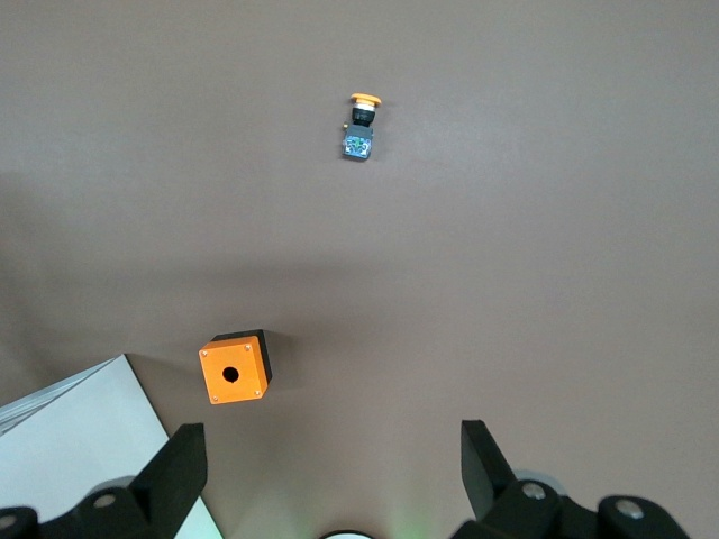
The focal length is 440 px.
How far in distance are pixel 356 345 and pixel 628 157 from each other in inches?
17.60

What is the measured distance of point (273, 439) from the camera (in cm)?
66.2

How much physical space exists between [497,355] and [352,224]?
0.923 feet

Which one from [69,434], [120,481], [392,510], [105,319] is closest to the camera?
[69,434]

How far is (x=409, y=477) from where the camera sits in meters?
0.67

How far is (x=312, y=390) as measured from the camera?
64.5cm

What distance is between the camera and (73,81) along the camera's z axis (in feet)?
1.87

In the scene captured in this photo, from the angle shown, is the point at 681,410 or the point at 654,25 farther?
the point at 681,410

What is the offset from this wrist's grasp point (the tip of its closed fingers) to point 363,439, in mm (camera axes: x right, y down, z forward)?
(13, 196, 494)

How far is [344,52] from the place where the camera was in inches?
21.86

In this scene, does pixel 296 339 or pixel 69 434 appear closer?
pixel 69 434

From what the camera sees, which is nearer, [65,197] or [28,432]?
[28,432]

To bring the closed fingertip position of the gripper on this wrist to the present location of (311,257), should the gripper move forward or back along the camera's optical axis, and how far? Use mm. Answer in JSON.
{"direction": "forward", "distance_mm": 443}

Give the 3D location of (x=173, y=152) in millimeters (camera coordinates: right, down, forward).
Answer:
(-255, -161, 585)

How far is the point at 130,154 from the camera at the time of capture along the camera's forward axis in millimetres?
587

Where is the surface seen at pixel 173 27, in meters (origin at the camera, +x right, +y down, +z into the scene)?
(-0.243, -0.315, 0.555)

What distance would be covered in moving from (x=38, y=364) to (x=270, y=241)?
0.40m

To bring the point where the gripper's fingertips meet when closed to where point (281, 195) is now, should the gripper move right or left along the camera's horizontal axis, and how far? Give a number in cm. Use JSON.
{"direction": "left", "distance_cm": 9.9}

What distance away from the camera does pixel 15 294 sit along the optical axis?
626 millimetres

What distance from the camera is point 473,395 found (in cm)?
63.9

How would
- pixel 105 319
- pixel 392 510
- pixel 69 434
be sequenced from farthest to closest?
1. pixel 392 510
2. pixel 105 319
3. pixel 69 434

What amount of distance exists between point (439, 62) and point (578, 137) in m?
0.21

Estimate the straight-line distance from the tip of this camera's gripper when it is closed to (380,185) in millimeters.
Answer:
459

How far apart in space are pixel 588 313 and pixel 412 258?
0.26m

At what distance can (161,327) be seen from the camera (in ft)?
2.07

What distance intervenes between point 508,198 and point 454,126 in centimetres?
12.0

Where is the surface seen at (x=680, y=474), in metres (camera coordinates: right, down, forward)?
(0.483, 0.309, 0.655)
